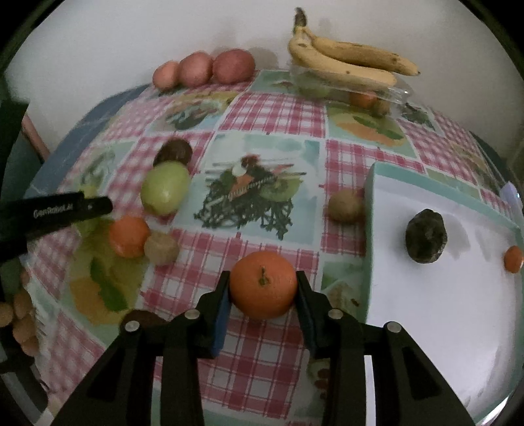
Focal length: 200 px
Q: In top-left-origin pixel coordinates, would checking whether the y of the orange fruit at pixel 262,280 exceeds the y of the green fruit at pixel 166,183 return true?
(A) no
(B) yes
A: B
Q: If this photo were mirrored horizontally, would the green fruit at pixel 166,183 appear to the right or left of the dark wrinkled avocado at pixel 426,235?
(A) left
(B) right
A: B
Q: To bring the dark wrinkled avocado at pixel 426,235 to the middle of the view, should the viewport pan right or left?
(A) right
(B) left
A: A
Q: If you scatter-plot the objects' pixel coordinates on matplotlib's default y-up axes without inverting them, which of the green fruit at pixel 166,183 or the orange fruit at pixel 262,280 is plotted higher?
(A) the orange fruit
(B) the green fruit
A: A
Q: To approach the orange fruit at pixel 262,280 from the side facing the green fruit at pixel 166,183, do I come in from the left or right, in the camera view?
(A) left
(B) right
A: A
